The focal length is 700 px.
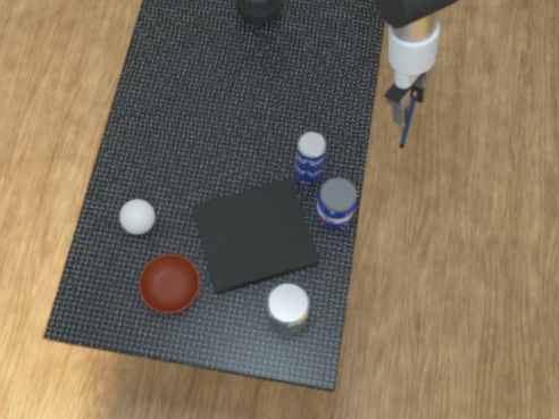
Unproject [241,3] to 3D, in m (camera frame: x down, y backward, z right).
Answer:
(-0.447, -1.513, -0.083)

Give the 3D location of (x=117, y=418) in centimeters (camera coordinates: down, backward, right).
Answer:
(54.3, -181.8, -42.1)

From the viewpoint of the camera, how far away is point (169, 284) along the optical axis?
132.0cm

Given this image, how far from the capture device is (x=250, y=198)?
1.357 meters

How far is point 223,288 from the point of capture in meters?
1.292

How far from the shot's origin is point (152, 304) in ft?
4.238

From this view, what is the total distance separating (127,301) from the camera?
131.2 centimetres

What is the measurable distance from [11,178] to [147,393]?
2.483 ft

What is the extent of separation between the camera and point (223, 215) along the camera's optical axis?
1.344m

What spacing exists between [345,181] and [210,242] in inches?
10.99

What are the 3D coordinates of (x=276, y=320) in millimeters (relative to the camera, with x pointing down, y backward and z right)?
(190, -1196, -5)

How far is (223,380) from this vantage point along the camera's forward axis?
6.089ft

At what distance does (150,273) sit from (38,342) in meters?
0.739

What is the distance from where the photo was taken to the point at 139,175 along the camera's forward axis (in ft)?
4.605

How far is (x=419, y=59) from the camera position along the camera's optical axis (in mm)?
931
